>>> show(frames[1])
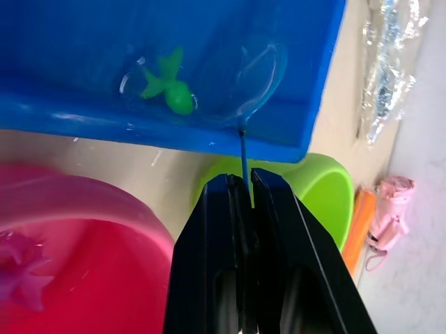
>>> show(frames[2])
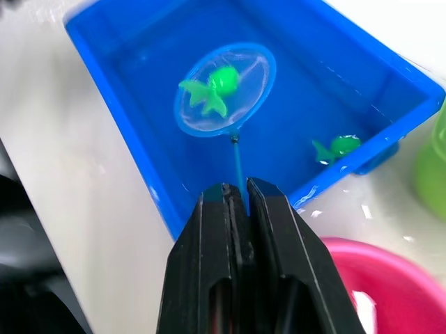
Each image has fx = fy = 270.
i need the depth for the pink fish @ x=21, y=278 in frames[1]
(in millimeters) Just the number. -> 135
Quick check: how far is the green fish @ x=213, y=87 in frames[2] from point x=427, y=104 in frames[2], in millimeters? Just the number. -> 137
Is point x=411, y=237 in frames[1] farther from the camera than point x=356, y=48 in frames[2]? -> Yes
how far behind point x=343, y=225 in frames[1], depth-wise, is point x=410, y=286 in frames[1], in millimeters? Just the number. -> 364
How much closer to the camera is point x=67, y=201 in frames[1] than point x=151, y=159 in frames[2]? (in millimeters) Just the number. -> 116
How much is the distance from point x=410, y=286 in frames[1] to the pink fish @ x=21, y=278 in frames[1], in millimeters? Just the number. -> 729
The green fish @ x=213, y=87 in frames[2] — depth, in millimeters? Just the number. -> 188
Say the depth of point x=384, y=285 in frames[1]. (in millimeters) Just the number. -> 638
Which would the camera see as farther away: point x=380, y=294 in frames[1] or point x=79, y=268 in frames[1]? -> point x=380, y=294 in frames[1]
